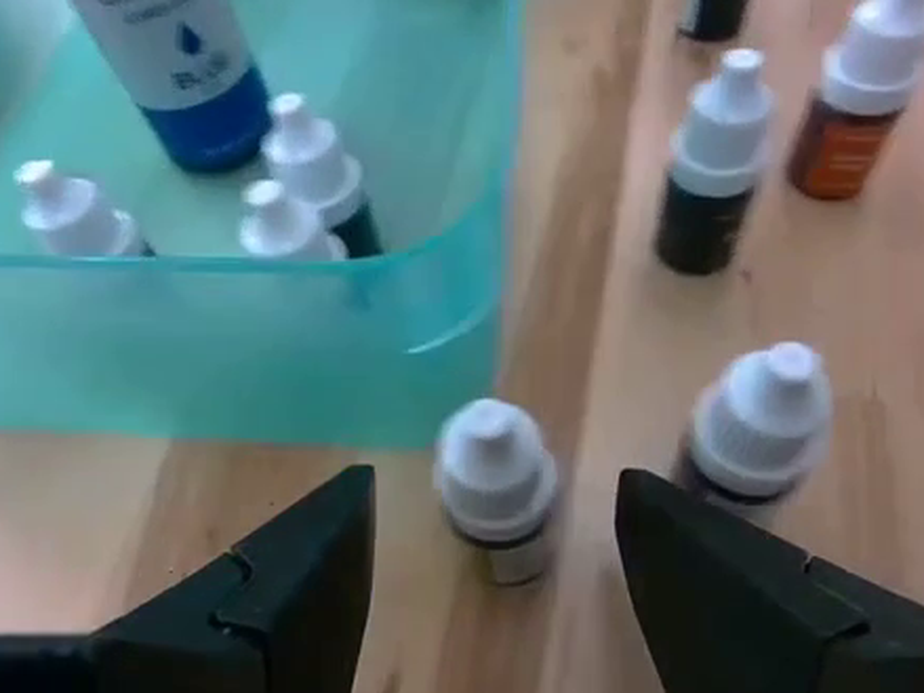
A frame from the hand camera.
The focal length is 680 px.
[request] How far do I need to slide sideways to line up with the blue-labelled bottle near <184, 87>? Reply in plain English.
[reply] From here, 7.6 cm left.
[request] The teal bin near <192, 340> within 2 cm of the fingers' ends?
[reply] no
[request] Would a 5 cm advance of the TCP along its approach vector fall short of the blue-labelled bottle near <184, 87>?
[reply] yes
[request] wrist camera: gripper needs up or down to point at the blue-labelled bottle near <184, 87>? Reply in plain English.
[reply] Up, in the image.
